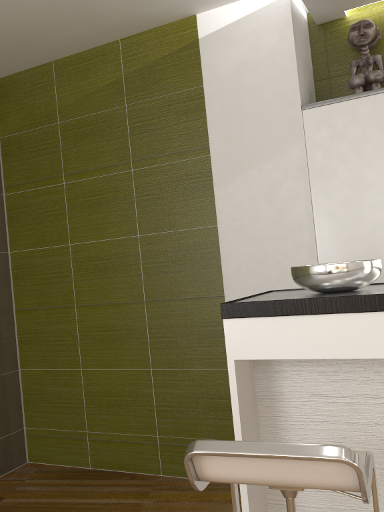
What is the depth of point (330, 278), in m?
2.116
